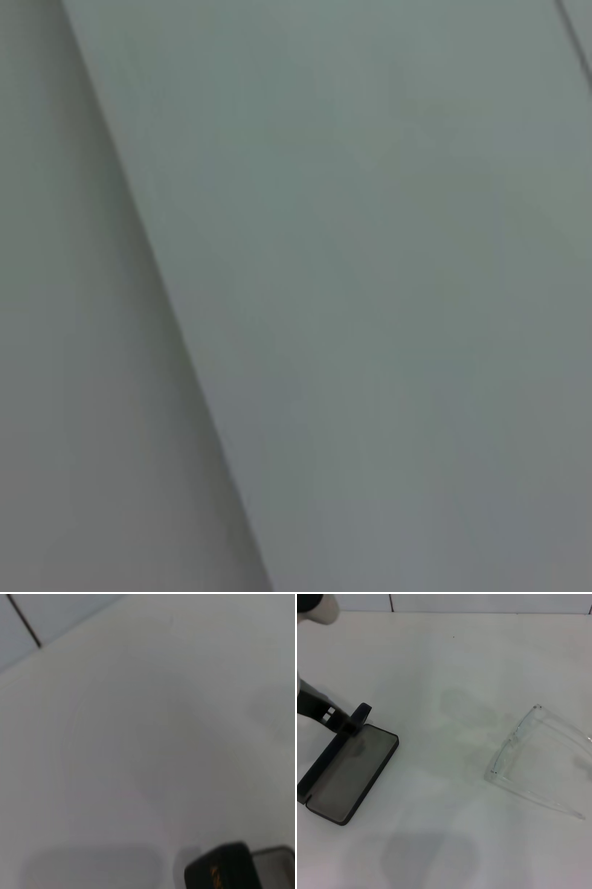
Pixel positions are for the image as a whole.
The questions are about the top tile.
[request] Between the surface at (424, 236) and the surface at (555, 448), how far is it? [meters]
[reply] 0.113m
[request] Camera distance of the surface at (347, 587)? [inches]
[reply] 33.4in
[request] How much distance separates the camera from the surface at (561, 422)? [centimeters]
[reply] 78.8cm
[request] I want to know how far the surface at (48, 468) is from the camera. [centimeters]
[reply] 90.7cm
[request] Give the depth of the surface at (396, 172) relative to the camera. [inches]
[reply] 32.5in
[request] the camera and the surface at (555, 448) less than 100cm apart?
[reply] Yep
